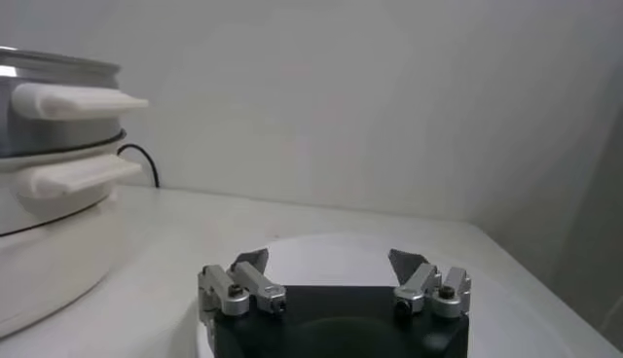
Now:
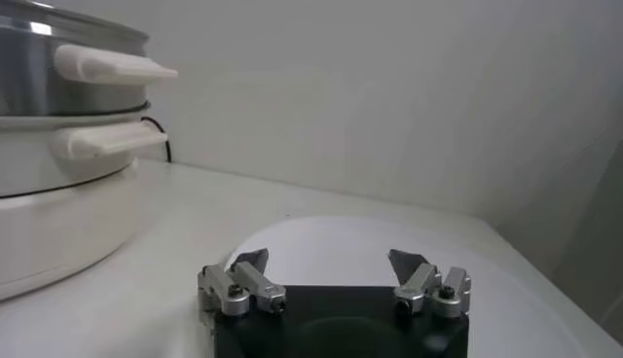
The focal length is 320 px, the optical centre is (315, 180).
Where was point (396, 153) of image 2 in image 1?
[384, 164]
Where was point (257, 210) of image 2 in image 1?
[245, 232]
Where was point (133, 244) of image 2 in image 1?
[114, 278]
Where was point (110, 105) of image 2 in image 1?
[78, 140]
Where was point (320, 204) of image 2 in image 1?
[310, 221]
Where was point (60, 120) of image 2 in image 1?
[25, 159]
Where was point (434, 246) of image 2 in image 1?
[425, 259]
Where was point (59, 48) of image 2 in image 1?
[17, 88]
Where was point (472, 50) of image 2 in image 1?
[452, 57]
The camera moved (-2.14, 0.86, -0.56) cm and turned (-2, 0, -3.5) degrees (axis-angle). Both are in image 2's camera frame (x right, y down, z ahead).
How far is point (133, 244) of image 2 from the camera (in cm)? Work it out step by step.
Same point in image 1: (114, 278)
Lens distortion: small
With the camera's turn undone = (114, 278) rotated by (2, 0, 3.5) degrees = (111, 254)
Parallax in x = 111 - 133 = -22 px
Pixels from centre = 111 - 315 = -204 px
Depth = (focal length · move right - pixels from centre · move ahead) / parallax = (320 · (-2.14) - (-204) · (-0.56)) / (-22) = (-684.8 - 114.24) / (-22) = -799.04 / (-22) = 36.3 cm
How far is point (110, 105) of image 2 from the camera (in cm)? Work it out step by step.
Same point in image 1: (78, 140)
Lens distortion: small
With the camera's turn undone = (78, 140) rotated by (2, 0, 3.5) degrees = (80, 114)
Parallax in x = 80 - 110 = -30 px
Pixels from centre = 80 - 315 = -235 px
Depth = (focal length · move right - pixels from centre · move ahead) / parallax = (320 · (-2.14) - (-235) · (-0.56)) / (-30) = (-684.8 - 131.6) / (-30) = -816.4 / (-30) = 27.2 cm
